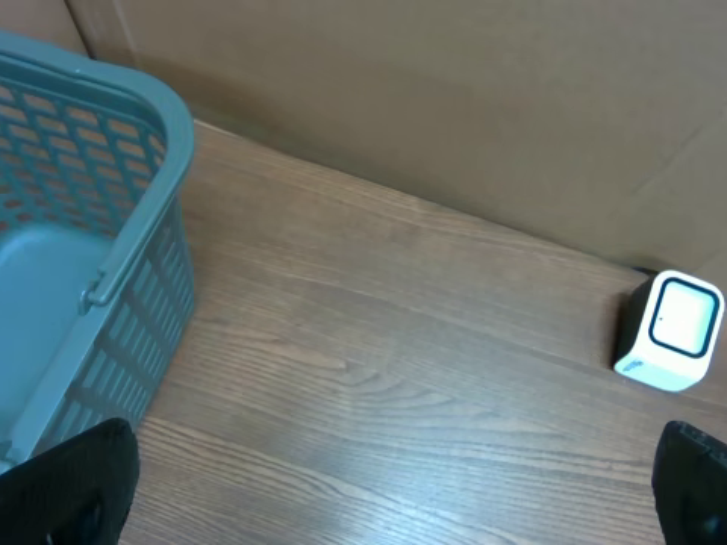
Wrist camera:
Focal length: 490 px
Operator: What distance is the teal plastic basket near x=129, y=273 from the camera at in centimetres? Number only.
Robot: 31.4
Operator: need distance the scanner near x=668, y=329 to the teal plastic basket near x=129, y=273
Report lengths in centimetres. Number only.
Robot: 56.1
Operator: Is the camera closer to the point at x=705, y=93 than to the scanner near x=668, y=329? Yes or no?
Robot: yes
